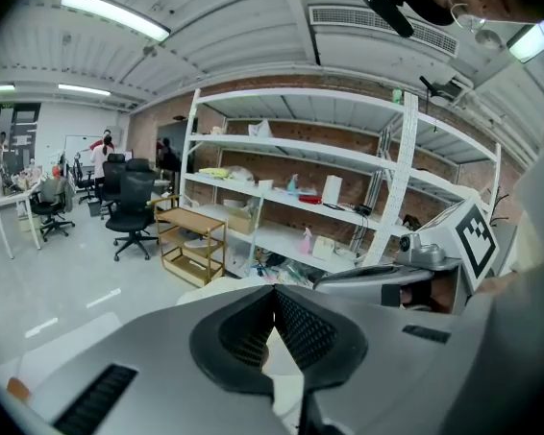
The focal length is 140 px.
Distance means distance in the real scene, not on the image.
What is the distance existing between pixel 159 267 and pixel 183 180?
102.9 centimetres

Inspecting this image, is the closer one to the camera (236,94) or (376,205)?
(236,94)

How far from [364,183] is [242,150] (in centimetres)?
151.0

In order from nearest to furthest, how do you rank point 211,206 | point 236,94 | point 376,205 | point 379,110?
point 379,110 → point 236,94 → point 376,205 → point 211,206

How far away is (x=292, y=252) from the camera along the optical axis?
46.63 inches

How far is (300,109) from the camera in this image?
1.17 m

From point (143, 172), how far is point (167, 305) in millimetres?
1629

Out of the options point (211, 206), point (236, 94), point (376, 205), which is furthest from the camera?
point (211, 206)

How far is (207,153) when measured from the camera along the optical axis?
2067 mm

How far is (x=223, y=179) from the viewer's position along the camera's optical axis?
136.3 centimetres

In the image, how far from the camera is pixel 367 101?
27.92 inches

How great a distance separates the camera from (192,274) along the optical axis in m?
1.25

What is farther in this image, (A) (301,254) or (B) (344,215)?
(A) (301,254)

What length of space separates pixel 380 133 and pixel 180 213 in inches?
85.23

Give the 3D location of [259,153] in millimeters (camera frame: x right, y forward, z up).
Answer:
(-161, 1679, 789)

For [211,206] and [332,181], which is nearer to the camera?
[332,181]

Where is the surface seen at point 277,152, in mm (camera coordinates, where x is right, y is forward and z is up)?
(56, 1490, 712)

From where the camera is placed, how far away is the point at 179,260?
1521 millimetres

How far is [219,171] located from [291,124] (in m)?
0.99

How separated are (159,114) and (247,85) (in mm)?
2446

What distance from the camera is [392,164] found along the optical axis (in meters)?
0.73

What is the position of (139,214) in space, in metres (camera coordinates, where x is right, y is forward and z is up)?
(-1.657, 1.468, 0.020)

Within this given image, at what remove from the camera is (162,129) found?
176.3cm
